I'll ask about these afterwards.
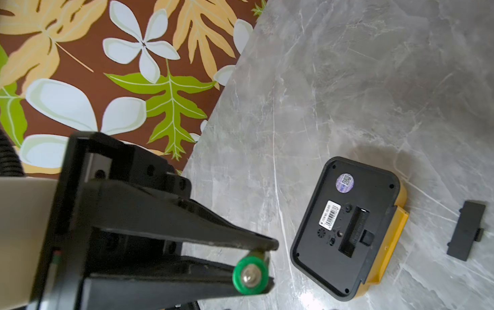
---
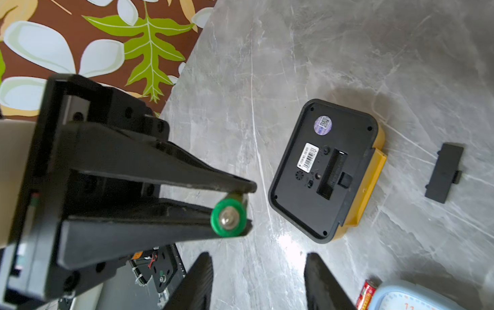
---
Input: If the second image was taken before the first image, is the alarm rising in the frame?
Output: No.
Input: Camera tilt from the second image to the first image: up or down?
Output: Up.
